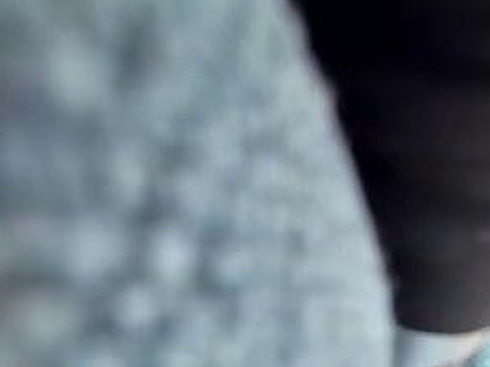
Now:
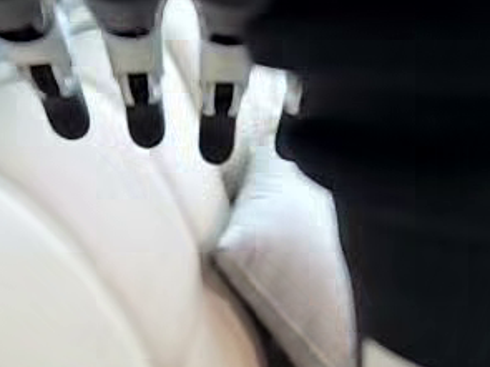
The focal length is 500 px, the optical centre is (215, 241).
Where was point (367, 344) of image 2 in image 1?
on the gripper
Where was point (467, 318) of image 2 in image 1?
on the gripper
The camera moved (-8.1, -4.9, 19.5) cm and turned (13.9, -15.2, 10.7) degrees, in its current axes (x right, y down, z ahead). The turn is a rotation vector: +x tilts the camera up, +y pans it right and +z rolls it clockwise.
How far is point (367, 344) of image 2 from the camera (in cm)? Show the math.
Same point in image 1: it moves with the camera, so can't triangulate
Depth by eye: about 7.5 cm
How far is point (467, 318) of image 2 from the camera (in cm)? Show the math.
Same point in image 1: it moves with the camera, so can't triangulate
Depth by eye: about 5.6 cm
